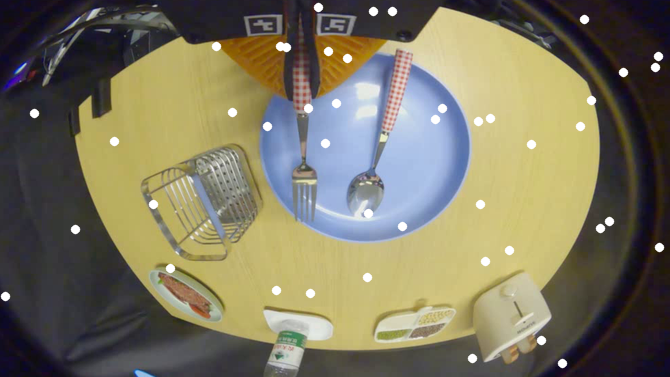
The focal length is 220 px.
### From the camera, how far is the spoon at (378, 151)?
21.3 cm.

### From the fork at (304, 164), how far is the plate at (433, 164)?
13.5 cm.

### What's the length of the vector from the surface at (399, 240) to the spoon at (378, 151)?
13.8 cm.

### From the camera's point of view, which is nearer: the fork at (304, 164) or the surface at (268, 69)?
The surface at (268, 69).

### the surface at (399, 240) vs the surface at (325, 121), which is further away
The surface at (399, 240).

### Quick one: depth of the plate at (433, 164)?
22.1 cm.

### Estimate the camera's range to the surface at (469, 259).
28.6 cm.

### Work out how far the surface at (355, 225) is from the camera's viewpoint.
24.9 cm.

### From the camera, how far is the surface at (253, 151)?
23.3 cm.

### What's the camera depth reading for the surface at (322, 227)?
24.2 cm.

